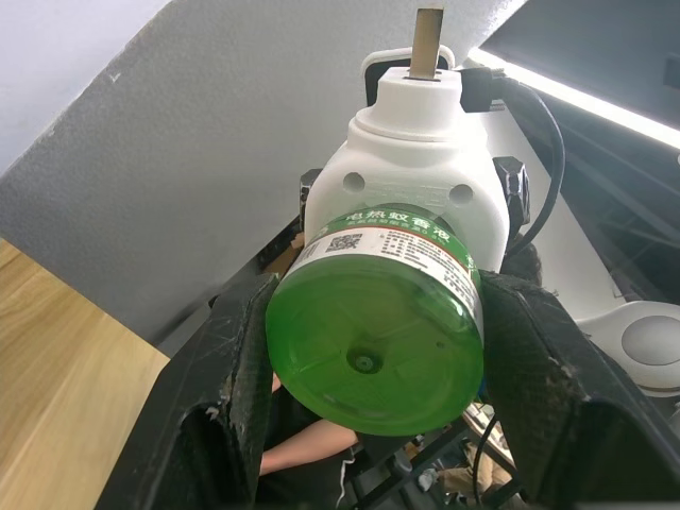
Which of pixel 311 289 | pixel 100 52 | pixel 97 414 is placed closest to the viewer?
pixel 311 289

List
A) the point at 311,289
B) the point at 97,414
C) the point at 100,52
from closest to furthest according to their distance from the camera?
the point at 311,289, the point at 97,414, the point at 100,52

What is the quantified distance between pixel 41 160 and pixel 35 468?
49.9 centimetres

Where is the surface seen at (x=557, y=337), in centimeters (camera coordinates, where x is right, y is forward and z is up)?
(3.5, 6.6, -1.4)

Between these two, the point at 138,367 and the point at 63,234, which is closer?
the point at 138,367

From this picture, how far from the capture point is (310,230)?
0.12 metres

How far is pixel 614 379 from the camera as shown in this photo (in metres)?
0.06

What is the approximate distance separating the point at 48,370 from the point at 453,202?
41.1 cm

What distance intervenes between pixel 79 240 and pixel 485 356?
0.80m

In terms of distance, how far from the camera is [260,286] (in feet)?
0.29

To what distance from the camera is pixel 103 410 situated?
1.275 ft

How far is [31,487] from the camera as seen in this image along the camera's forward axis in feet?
0.96

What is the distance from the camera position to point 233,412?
0.200 feet

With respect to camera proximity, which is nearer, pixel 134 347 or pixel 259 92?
pixel 134 347

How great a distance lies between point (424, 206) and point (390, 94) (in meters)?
0.03

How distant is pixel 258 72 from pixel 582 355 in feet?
2.52

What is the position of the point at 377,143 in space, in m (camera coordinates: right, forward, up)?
(0.010, 0.106, 0.027)

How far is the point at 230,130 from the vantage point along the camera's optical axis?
77.1 cm

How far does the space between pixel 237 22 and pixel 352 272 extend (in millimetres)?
714

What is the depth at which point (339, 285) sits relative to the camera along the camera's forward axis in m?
0.08

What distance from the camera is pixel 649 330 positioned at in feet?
0.87

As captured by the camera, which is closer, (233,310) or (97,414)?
(233,310)

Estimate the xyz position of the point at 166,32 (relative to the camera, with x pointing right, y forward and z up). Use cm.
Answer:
(-25.4, 62.4, 32.5)
